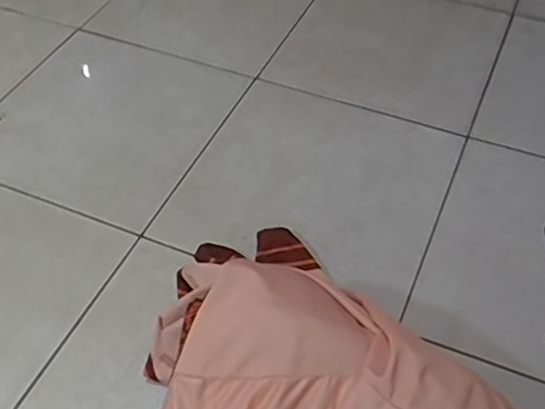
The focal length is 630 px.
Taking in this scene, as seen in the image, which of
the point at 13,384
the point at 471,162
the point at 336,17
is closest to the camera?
the point at 13,384

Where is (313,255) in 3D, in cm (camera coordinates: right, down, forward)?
(5.9, 7.4, 90.7)

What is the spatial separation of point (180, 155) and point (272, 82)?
24.1 centimetres

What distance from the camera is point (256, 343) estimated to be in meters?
0.58

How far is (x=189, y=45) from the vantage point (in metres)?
1.20

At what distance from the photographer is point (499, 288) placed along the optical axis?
2.915 ft

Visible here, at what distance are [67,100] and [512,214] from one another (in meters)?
0.77

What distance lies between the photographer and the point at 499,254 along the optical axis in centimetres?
92.5

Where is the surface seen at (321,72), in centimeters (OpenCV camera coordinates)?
(9.2, -24.9, 119.0)

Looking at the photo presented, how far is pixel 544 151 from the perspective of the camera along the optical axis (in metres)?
1.25

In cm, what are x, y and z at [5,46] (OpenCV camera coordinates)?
(-50.2, -29.8, 120.2)

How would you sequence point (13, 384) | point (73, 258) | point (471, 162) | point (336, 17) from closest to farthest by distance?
point (13, 384) < point (73, 258) < point (471, 162) < point (336, 17)

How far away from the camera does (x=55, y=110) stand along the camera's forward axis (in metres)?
1.10

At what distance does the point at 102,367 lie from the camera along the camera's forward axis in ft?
2.67

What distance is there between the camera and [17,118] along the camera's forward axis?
1092mm

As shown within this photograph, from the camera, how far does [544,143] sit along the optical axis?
1240mm

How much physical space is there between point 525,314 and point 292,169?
1.404 ft

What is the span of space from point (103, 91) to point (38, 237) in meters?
0.30

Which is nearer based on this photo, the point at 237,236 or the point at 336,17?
the point at 237,236

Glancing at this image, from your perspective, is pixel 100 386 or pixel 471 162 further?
pixel 471 162

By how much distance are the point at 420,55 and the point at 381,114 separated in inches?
7.65

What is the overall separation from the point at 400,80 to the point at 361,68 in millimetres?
79

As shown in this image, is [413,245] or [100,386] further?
[413,245]
